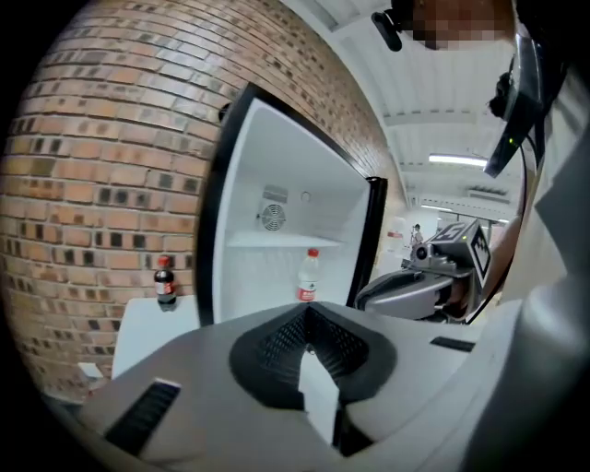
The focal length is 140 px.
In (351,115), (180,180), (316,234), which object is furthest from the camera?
(351,115)

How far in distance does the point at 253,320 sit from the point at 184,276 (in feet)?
1.56

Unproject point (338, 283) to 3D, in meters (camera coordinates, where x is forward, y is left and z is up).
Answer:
(0.435, -0.112, -0.171)

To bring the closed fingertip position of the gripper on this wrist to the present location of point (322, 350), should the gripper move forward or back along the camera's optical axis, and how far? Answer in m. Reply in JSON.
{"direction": "back", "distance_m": 0.025}

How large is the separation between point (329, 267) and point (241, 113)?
0.46m

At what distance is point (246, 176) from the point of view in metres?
0.34

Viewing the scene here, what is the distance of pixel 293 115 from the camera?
173 mm

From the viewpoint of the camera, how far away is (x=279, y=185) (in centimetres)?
41.4

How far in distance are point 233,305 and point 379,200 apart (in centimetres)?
54.0

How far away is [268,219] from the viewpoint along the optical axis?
0.40 meters

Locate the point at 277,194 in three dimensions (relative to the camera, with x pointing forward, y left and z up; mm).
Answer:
(412, 85, 117)

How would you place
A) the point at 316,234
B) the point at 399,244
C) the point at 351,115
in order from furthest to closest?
the point at 399,244 > the point at 351,115 > the point at 316,234

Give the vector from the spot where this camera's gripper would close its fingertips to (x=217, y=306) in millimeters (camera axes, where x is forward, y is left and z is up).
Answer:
(36, 119, -41)

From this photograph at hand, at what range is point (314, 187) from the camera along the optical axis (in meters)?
0.48

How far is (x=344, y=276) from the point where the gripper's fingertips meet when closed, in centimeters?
34.8

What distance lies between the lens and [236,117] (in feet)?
0.41

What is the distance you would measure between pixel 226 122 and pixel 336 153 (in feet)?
0.69

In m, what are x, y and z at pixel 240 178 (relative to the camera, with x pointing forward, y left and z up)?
(0.327, 0.167, 0.139)

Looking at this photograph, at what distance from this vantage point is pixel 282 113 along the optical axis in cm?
16.1

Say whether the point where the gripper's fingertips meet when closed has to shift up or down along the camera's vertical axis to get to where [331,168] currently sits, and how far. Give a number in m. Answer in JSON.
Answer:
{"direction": "up", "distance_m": 0.210}

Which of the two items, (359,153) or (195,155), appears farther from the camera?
(359,153)

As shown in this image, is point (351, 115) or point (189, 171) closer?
point (189, 171)

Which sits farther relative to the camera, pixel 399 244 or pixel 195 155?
pixel 399 244

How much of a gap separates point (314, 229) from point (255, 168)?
0.30 meters

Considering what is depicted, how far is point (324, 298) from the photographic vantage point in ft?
1.52

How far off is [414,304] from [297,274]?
45.5cm

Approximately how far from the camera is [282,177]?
399 mm
